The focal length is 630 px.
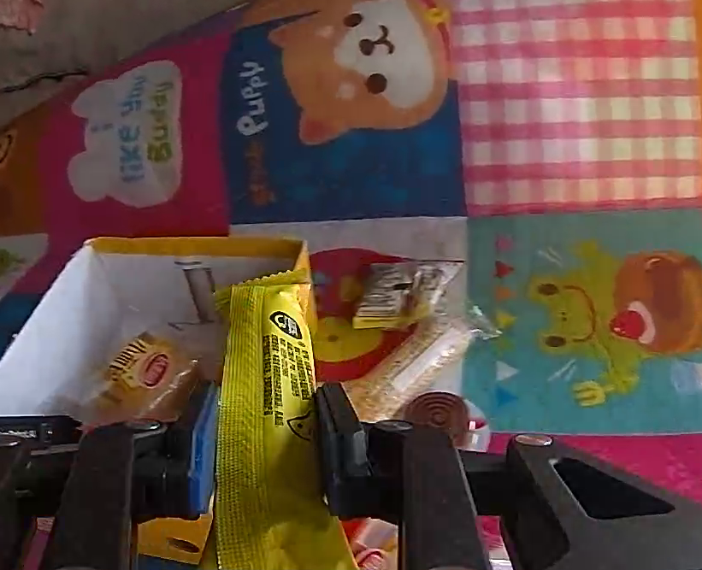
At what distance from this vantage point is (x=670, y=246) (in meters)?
0.436

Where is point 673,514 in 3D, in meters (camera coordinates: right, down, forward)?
(0.041, 0.029, 0.069)

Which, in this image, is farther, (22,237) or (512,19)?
(22,237)

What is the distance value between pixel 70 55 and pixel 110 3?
0.152 metres

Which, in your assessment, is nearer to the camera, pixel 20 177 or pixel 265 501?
pixel 265 501

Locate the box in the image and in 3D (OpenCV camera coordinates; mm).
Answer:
[86,319], at (-178, 25, 407)

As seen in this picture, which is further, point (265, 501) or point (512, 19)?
point (512, 19)

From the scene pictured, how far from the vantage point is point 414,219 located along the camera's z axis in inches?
19.97

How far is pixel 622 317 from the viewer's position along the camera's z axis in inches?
16.18

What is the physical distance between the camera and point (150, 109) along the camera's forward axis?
53.5 cm

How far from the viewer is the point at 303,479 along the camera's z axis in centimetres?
12.0

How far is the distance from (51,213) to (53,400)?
26.9 cm

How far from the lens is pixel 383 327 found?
1.426 feet

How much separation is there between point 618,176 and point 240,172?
0.310 metres

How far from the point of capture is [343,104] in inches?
19.37

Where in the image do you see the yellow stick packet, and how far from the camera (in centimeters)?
(266, 379), 13.2 centimeters

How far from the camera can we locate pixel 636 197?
0.467 metres

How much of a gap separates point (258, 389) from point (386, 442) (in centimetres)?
3.8

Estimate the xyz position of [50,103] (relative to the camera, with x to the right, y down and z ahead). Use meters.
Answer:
(-0.311, -0.189, 0.595)

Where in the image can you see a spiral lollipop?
(437, 413)
